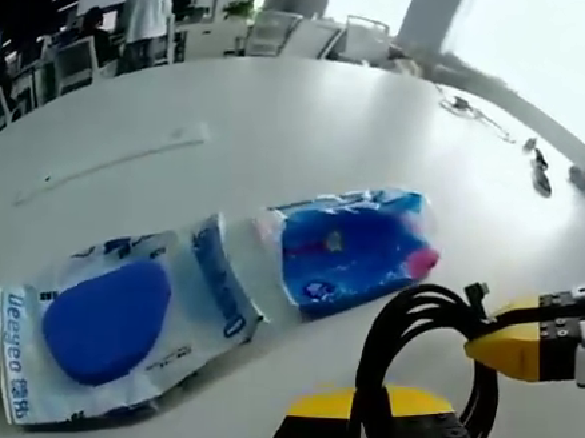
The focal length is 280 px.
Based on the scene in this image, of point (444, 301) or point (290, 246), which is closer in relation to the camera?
point (444, 301)

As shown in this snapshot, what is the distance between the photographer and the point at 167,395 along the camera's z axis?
0.13 metres

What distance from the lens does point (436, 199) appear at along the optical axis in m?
0.30

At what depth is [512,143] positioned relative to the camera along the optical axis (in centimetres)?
63.8

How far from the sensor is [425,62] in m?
1.75

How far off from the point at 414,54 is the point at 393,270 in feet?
8.22

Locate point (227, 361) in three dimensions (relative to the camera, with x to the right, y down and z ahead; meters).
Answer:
(-0.042, 0.079, 0.148)

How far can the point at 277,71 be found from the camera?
2.171 ft

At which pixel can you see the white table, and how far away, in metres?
(307, 126), 0.401 metres

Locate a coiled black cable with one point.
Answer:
(421,339)

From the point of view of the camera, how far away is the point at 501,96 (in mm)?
1540

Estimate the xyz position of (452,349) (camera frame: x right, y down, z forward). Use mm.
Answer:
(110, 90, 160)

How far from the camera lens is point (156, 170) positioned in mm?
285

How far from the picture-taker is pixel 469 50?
173.8 cm

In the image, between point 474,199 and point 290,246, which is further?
point 474,199

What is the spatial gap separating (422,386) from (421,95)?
84.7 centimetres

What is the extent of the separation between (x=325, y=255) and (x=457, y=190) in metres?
0.24

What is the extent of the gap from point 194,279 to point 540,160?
0.90m

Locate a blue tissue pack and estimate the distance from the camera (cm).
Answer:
(347, 246), 21.1 cm

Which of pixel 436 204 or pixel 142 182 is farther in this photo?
pixel 436 204
